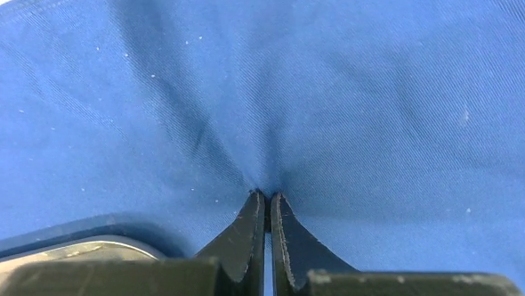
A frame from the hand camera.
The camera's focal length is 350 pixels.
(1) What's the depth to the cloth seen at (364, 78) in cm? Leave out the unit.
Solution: 14
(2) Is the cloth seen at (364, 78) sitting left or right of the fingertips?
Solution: right
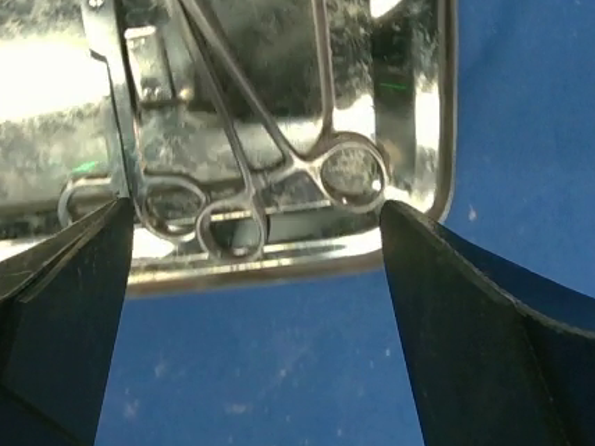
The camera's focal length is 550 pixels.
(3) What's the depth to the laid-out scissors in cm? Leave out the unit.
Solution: 16
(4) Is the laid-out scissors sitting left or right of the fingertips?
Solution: left
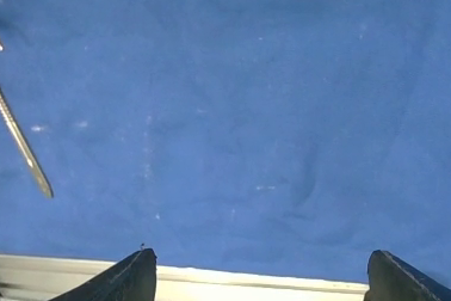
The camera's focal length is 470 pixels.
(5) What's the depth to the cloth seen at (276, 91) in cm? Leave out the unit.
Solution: 27
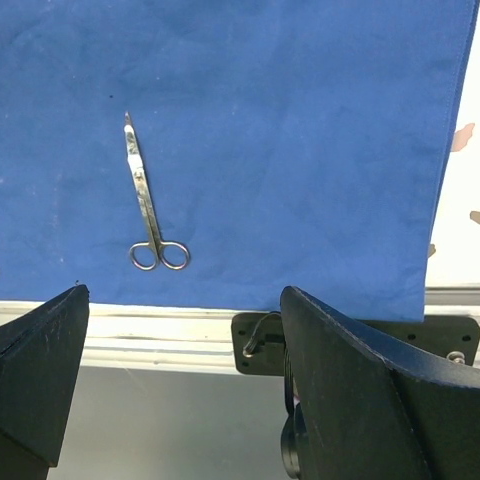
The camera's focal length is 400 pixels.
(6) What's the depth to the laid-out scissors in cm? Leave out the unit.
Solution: 33
